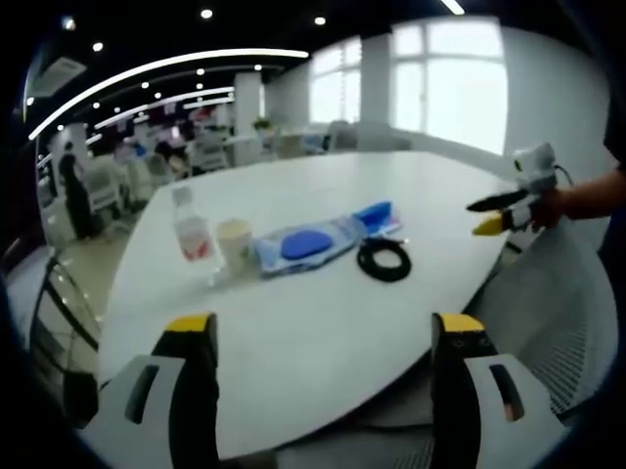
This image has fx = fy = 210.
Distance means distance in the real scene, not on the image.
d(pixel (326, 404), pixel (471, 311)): 27 centimeters
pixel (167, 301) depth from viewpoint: 27 centimeters
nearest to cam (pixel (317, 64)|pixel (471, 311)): pixel (471, 311)
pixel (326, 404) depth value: 17 centimeters
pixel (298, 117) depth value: 456 centimeters
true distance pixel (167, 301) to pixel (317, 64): 497 centimeters
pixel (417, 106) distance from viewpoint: 227 centimeters
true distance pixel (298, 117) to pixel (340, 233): 498 centimeters
